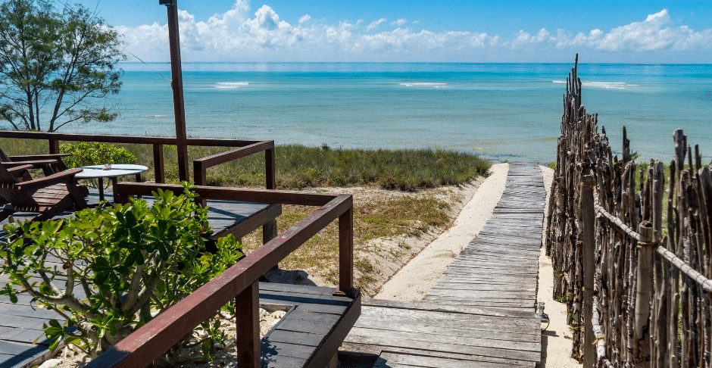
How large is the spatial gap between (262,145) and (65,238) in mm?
4185

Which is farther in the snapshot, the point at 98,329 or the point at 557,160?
the point at 557,160

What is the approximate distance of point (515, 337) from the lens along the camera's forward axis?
4984 millimetres

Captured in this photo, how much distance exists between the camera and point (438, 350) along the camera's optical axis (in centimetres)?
480

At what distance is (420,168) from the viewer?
16047mm

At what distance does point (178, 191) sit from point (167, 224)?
1.48 metres

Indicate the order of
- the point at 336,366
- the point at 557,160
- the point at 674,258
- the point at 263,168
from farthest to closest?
the point at 263,168 > the point at 557,160 > the point at 336,366 > the point at 674,258

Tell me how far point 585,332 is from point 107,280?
347 centimetres

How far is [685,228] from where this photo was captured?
2.65m

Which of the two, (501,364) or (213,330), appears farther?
(501,364)

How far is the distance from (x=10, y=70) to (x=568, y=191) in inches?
1165

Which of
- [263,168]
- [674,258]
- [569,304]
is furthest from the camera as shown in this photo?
[263,168]

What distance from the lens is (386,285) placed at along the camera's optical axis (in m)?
8.05

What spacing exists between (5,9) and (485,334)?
2893 cm

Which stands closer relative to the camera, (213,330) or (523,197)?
(213,330)

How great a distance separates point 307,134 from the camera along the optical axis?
4244 cm

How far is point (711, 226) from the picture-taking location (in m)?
2.37

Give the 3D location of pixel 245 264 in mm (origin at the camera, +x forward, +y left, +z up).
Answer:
(2688, 473, -346)

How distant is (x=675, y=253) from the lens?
9.28 feet

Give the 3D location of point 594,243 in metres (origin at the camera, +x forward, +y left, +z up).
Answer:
(4.67, -1.78, -0.44)

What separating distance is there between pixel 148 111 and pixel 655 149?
52.2 metres

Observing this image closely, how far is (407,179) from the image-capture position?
1405 centimetres

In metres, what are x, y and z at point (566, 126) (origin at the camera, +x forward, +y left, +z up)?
(7.66, -2.57, 0.70)
